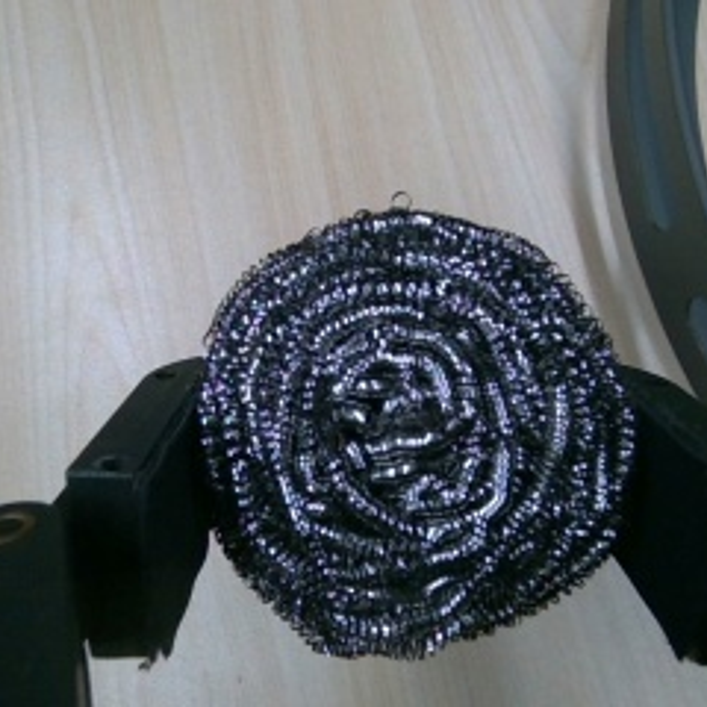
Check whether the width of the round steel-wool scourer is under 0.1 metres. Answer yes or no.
Yes
